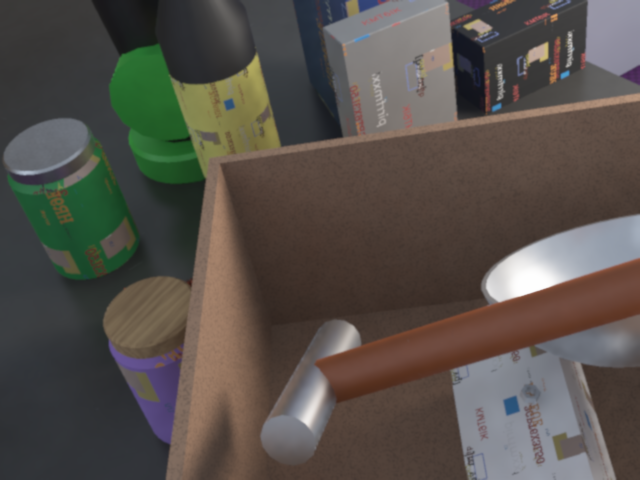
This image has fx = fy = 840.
> Please report the distance between the lens and the box at pixel (516, 48). Measure in centimeters. Leave out the unit.
80.6
> What depth does the camera see the jar at pixel (71, 198) at in centimeters? Leave out the unit.
69.5
> From the camera's viewpoint, is the spot at (445, 265) closer in than the hammer at pixel (436, 351)?
No
> What's the distance to the nut at pixel (531, 390) from the camera position in centimeters? Leave out the unit.
48.4
> Would you say the spot at (447, 422) is behind the spot at (502, 438), depth-wise, from the camera's view?
Yes
> depth from camera for the spot at (71, 243)
Measure in centimeters. Leave out the unit.
72.3
> How far into the scene is the spot at (551, 44), counting from the camera in centimeters? Leave out the unit.
82.5
> Estimate how far from the lens the spot at (626, 232) is. Measure in centimeters. Leave out the unit.
54.2
